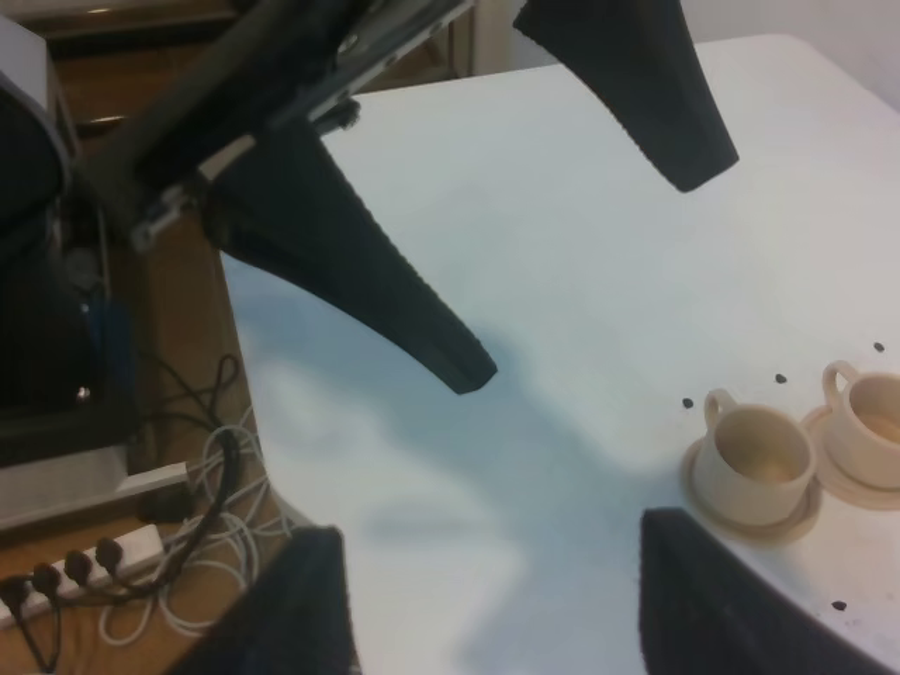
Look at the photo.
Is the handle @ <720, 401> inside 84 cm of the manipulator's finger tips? Yes
